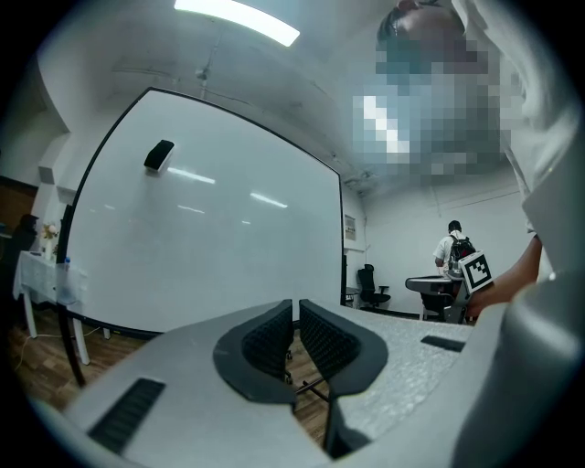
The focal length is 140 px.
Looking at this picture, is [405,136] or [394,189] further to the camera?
[394,189]

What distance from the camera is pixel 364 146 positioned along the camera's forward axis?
7.639ft

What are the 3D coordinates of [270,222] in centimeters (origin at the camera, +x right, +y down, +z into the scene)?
(-9.7, -4.2, 54.9)

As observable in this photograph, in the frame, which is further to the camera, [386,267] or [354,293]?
[386,267]

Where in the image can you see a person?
[452,248]

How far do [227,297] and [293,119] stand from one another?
254.2 cm

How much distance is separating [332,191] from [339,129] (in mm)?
2056

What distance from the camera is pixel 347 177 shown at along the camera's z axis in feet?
9.90

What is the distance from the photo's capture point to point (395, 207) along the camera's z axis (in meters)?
2.90

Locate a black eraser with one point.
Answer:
(160, 154)

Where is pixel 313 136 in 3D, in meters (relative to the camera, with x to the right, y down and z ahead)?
(0.324, -1.653, 2.074)

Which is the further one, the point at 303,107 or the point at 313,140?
the point at 313,140

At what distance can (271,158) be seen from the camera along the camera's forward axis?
0.59m

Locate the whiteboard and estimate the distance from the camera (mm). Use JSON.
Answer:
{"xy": [211, 229], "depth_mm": 407}

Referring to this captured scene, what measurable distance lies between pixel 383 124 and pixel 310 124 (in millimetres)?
1187

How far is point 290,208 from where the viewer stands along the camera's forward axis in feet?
2.04

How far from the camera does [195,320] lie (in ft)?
1.07

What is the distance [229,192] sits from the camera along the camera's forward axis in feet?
1.51

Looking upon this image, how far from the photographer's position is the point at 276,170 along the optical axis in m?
0.60

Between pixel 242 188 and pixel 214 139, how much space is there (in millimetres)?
236
